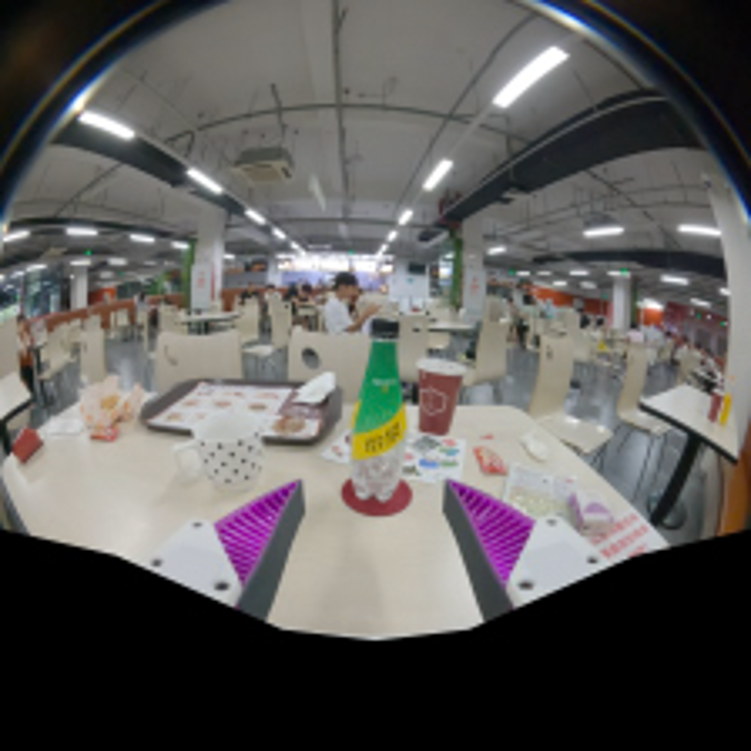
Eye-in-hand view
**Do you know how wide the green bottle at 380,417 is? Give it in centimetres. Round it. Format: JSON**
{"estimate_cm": 5}

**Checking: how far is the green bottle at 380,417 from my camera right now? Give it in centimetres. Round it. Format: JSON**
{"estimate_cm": 29}

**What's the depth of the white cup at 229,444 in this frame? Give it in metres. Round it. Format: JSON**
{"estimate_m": 0.29}

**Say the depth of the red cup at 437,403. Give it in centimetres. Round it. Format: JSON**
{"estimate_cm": 50}

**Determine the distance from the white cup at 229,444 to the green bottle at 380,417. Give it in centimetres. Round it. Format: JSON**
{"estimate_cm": 17}

